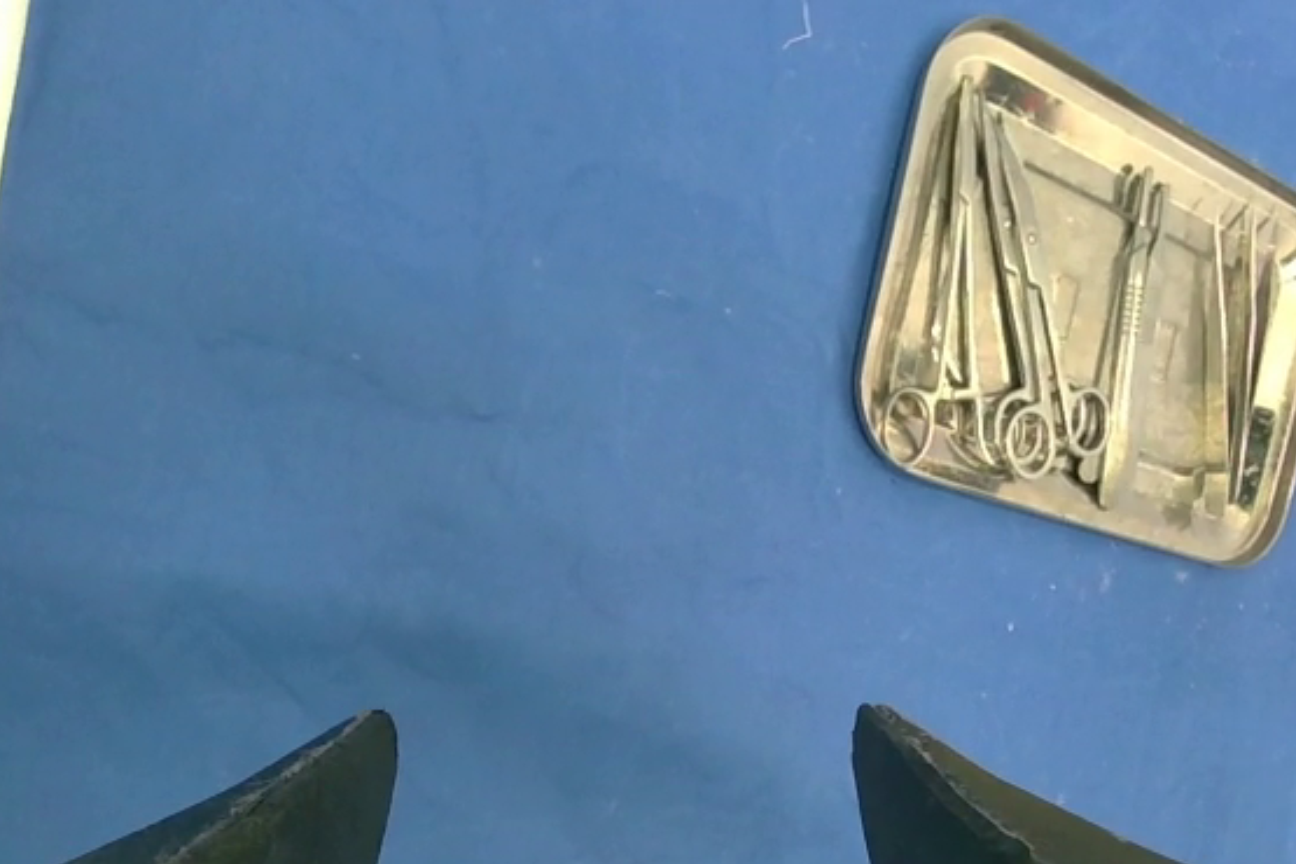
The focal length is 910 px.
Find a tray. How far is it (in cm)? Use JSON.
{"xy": [867, 388], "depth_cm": 32.2}
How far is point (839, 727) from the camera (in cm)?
33.3
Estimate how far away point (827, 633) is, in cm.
32.6
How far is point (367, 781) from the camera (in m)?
0.132
